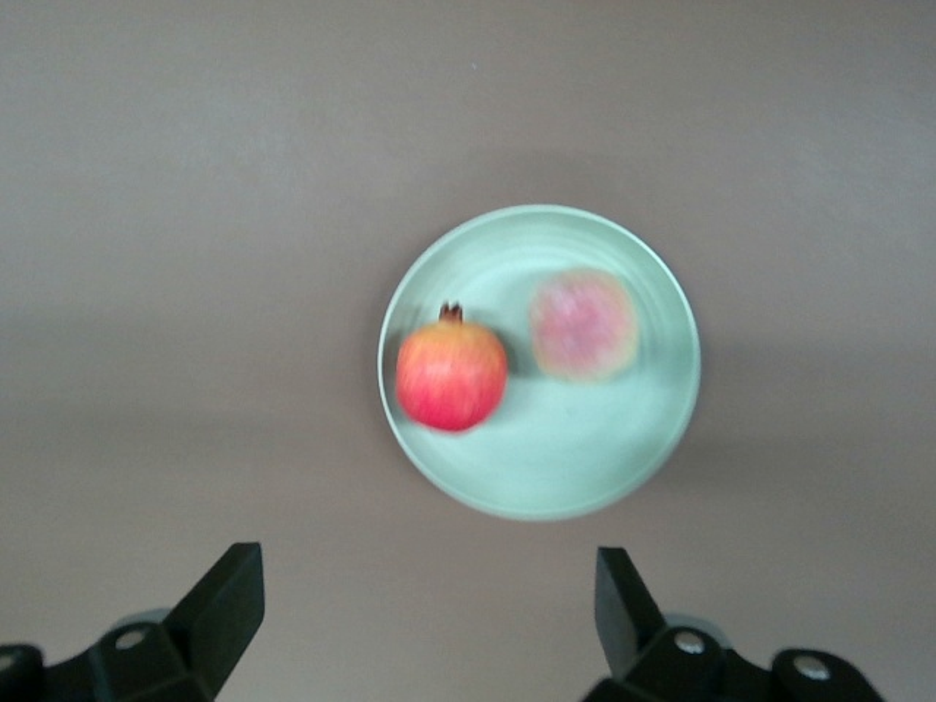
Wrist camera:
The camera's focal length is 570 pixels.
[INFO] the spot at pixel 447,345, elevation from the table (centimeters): 8.0
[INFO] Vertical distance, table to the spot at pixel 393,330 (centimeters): 2.1
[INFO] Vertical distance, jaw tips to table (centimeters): 27.0
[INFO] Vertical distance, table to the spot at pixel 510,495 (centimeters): 1.5
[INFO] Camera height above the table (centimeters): 41.9
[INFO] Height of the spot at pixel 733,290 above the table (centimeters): 0.0
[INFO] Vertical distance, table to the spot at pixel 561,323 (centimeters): 6.7
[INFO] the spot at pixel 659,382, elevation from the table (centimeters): 1.6
